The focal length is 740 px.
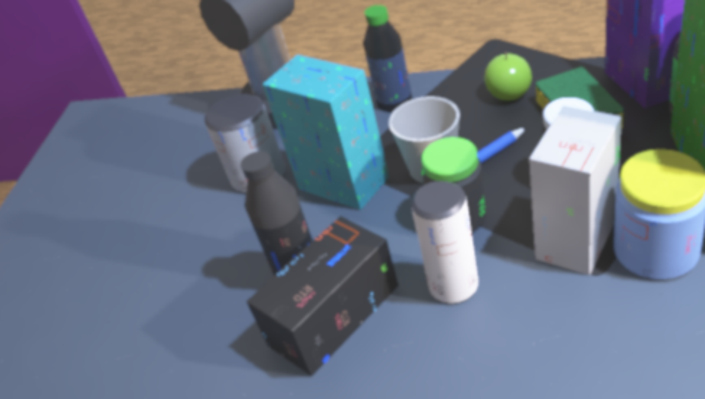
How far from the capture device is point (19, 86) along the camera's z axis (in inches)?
88.39

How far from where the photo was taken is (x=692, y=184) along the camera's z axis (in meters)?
0.68

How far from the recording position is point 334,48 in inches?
108.37

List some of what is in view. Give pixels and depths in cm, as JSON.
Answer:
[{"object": "can", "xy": [445, 240], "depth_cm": 71.0}, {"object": "cup", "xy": [422, 125], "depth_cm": 93.7}, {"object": "bottle", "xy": [273, 211], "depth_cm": 75.8}]

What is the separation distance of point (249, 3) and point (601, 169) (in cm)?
50.0

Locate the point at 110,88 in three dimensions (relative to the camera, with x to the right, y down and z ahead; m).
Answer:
(-0.685, -0.318, 2.209)

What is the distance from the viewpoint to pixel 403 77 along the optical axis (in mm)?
1015

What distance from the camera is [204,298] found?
0.86 meters

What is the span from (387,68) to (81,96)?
1.50 m

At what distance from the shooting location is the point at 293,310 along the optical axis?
0.72 m

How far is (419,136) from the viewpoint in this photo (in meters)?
0.94

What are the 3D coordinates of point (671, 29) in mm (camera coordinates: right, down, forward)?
(391, -209, 867)

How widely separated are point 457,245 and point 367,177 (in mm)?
216

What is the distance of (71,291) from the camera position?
0.92 m

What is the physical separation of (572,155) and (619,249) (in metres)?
0.14
